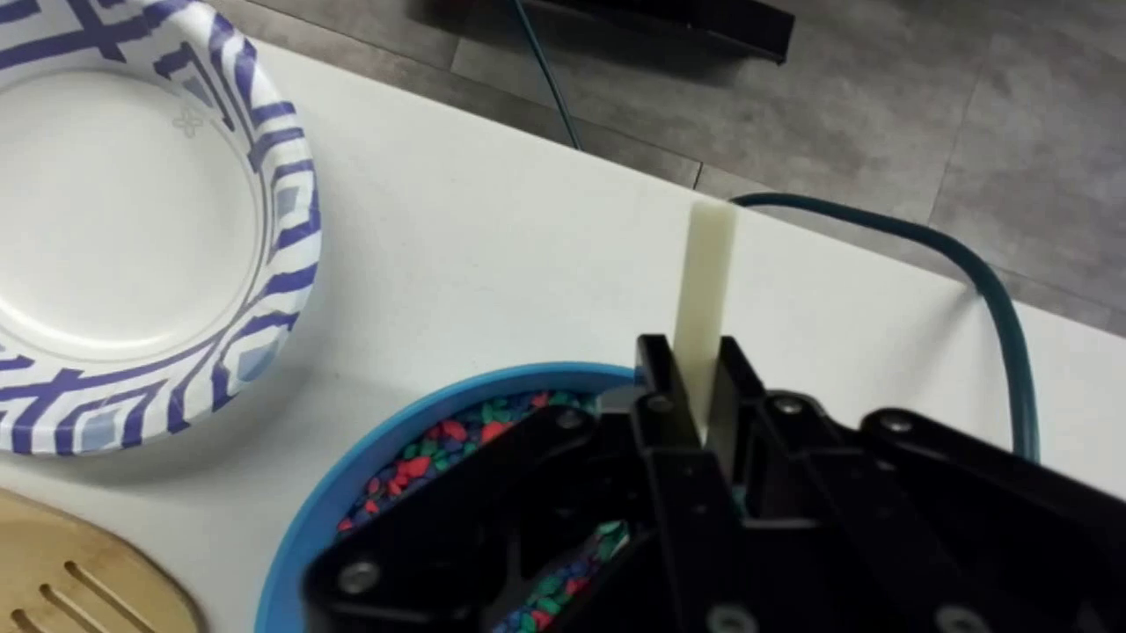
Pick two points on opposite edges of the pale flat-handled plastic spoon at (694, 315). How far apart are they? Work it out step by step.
Physical span ≈ 1.1 cm
Edge pixels: (675, 313), (723, 319)
Apparent span = √((723 − 675)² + (319 − 313)²) = 48 px
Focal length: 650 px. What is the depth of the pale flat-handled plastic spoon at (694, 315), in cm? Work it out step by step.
Depth = focal length × physical span ÷ apparent span = 650 × 1.1 ÷ 48 = 14.9 cm
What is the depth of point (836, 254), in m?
0.27
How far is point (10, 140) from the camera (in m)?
0.21
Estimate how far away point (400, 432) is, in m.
0.19
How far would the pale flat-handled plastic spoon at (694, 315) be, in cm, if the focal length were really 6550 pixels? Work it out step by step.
Depth = focal length × physical span ÷ apparent span = 6550 × 1.1 ÷ 48 = 150.1 cm
